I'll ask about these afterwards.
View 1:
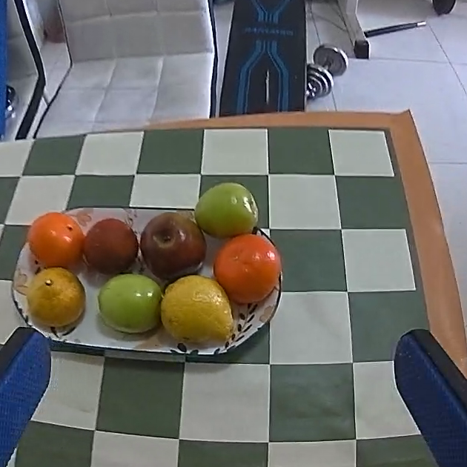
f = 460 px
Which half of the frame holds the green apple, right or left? Left.
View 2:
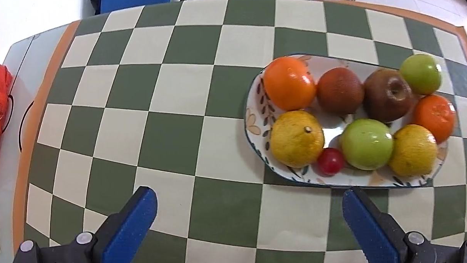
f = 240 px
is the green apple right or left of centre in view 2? Right.
